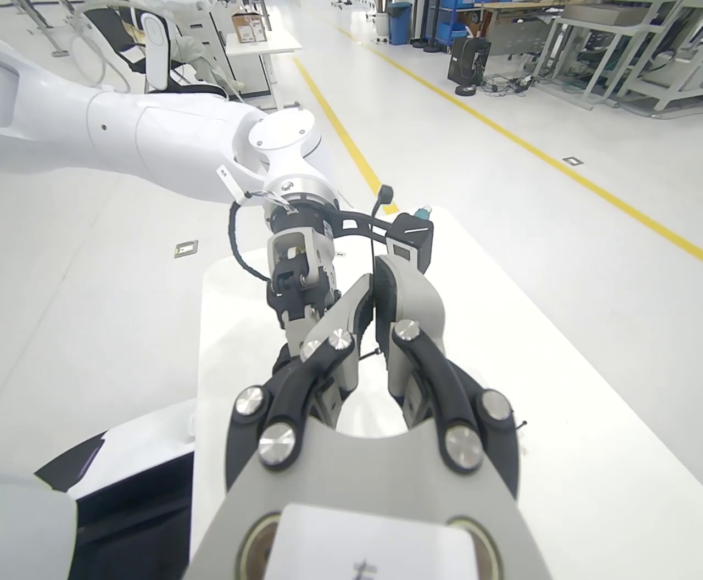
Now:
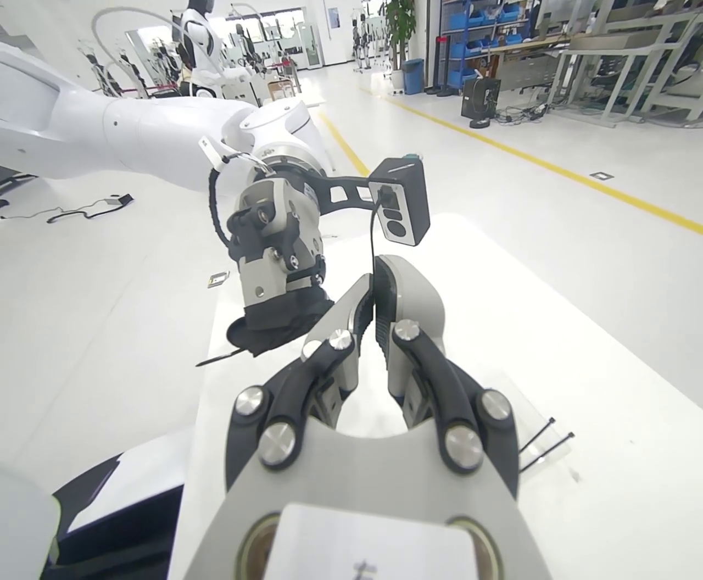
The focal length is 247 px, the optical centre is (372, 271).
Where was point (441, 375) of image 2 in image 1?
on the gripper
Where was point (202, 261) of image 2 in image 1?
[165, 228]
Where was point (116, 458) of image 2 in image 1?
[100, 436]
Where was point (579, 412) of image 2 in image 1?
[531, 398]
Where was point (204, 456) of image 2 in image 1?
[209, 444]
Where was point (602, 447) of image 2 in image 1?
[545, 426]
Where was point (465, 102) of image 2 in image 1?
[453, 63]
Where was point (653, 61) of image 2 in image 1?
[637, 43]
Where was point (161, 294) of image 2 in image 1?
[120, 262]
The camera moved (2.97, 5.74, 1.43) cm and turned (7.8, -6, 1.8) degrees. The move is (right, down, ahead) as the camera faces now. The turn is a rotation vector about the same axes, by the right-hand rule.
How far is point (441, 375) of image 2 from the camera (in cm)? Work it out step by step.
In image 1: it moves with the camera, so can't triangulate
Estimated depth: about 7.2 cm
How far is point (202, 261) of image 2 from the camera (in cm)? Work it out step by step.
In image 1: (165, 228)
Lens distortion: small
Corrected for the turn = (165, 228) rotated by (-7.8, 6, -1.8) degrees = (207, 270)
Parallax in y = 270 - 261 = 9 px, too small to triangulate
Estimated depth: about 178.9 cm
